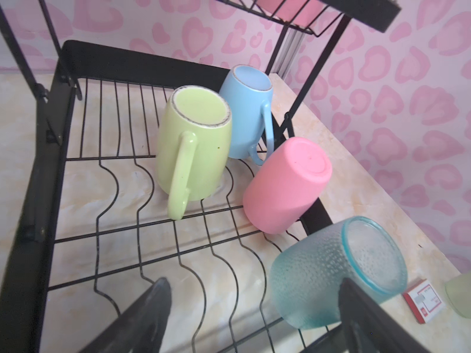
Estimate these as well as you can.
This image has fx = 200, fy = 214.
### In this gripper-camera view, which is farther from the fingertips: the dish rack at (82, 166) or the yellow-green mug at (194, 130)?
dish rack

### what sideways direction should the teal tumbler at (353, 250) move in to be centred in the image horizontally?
left

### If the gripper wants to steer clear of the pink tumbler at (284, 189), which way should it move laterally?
left

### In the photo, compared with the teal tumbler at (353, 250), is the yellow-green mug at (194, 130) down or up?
up

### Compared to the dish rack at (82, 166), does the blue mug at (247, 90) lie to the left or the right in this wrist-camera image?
right

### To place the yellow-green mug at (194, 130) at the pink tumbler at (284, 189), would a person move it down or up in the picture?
down

